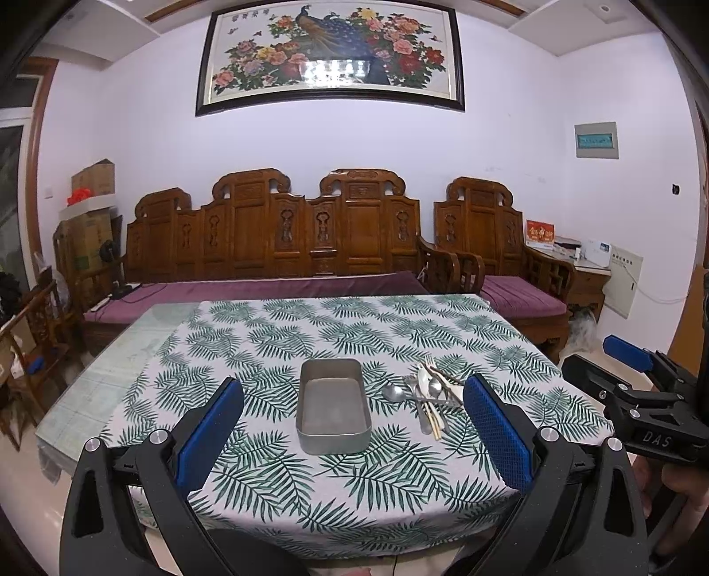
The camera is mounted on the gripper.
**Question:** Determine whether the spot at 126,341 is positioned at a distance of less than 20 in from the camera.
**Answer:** No

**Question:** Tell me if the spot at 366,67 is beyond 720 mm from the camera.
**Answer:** Yes

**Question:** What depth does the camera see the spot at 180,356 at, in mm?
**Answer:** Roughly 629 mm from the viewpoint.

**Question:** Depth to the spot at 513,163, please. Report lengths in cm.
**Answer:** Somewhere near 154.5 cm.

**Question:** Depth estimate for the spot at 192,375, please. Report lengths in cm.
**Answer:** Close to 56.5 cm.

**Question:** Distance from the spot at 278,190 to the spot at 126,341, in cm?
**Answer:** Around 124.3 cm, point to point.

